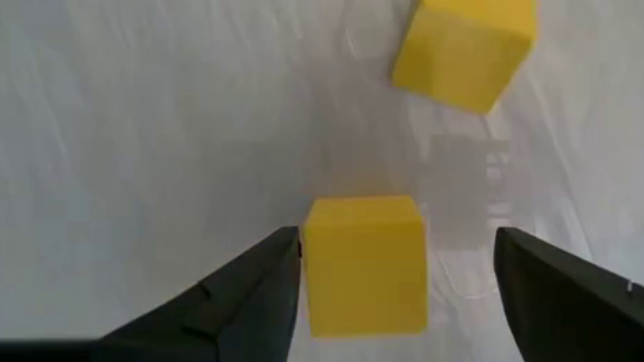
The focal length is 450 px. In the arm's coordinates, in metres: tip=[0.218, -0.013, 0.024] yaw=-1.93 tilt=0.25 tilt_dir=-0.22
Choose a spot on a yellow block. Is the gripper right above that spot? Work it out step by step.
Yellow block: at (364, 264)
Spot straight below the gripper: (398, 253)
Gap right in the picture ~ -0.008 m
Gap up in the picture ~ -0.002 m
Picture right, in the arm's axes = (cos(yaw), sin(yaw)) = (cos(-1.93), sin(-1.93)) = (-0.352, -0.936)
Picture up, in the arm's axes = (-sin(yaw), cos(yaw)) = (0.936, -0.352)
Move = gap right * picture right + gap up * picture up = -0.008 * (-0.352, -0.936) + (-0.002) * (0.936, -0.352) = (0.001, 0.008) m
Target = tip + move = (0.218, -0.013) + (0.001, 0.008) = (0.219, -0.005) m
Distance to move = sqrt(0.001**2 + 0.008**2) = 0.008 m
Lined up (within 0.02 m)? 0.008 < 0.02, so yes
